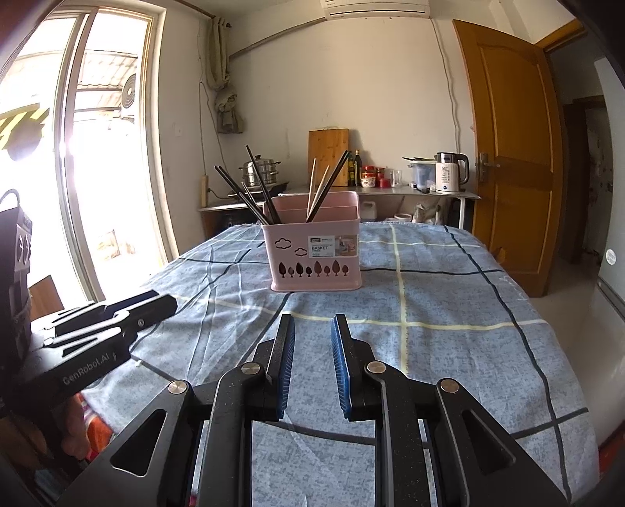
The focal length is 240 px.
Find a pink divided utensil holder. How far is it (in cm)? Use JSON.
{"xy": [315, 256], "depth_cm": 35.8}
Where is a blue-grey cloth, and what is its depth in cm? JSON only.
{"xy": [437, 310], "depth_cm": 28.4}
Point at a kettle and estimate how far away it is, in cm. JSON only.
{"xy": [448, 171], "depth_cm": 109.2}
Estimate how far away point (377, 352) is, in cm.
24.0
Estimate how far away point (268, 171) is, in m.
1.570
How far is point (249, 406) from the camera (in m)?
0.065
